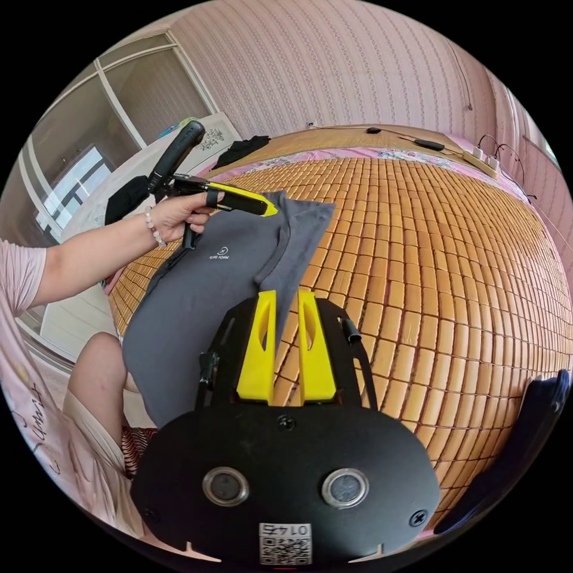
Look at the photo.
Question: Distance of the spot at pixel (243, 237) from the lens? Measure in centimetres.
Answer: 35.1

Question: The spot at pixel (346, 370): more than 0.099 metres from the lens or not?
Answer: no

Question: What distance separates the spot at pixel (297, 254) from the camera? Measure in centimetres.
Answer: 26.9

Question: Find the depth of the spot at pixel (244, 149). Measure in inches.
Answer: 41.6

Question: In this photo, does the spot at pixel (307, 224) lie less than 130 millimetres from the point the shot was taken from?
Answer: no

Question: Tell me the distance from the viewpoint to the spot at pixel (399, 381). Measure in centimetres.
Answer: 13.5

